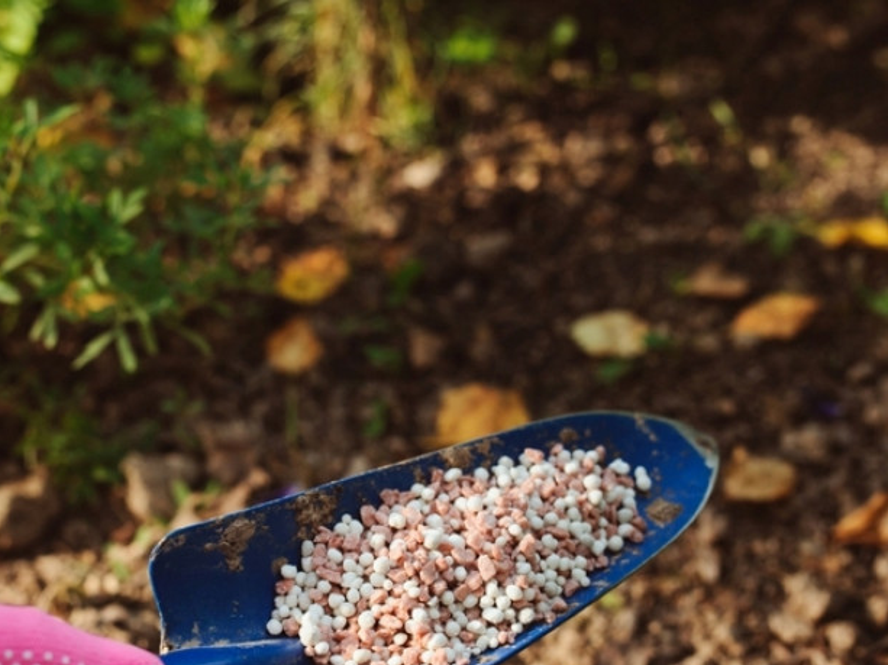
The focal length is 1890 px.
**Question:** how far away is the yellow fallen leaf @ (477, 413) from the camera in this shot
**Answer:** Roughly 24.8 in.

